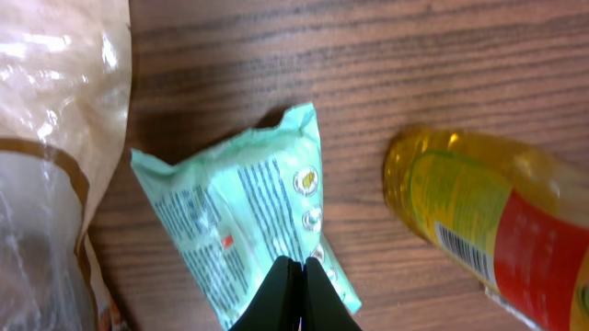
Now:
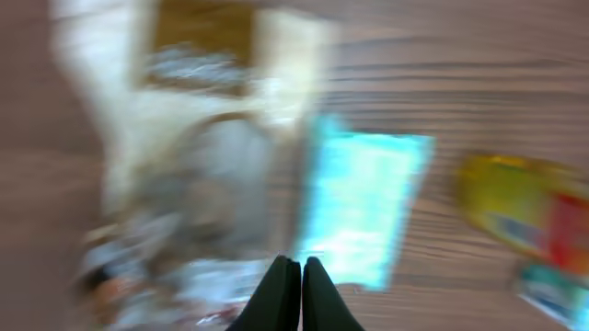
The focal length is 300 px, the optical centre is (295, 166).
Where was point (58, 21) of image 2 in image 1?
out of view
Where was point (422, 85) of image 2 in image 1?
[301, 41]
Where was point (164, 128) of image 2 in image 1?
out of view
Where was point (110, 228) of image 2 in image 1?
out of view
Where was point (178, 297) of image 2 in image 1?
out of view
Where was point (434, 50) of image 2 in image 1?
out of view
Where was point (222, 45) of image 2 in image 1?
out of view
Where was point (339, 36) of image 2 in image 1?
out of view
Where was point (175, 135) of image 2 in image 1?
out of view
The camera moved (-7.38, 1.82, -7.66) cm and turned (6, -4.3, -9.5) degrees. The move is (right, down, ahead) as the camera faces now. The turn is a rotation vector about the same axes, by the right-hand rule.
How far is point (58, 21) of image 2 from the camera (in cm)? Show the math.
Same point in image 1: out of view, so can't triangulate
Depth by eye ≈ 18.8 cm
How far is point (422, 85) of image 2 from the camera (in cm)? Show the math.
Same point in image 1: (301, 41)
Lens distortion: small
Without the rotation = (301, 41) rotated by (-6, 4.3, 9.5) degrees = (340, 80)
Disparity in x = 340 − 422 = -82 px
Pixels from centre = 340 − 295 = 45 px
Depth = (focal length × move right − pixels from centre × move ahead) ÷ disparity = (300 × (-7.38) − 45 × (-7.66)) ÷ (-82) = (-2214 − (-344.7)) ÷ (-82) = -1869.3 ÷ (-82) = 22.8 cm
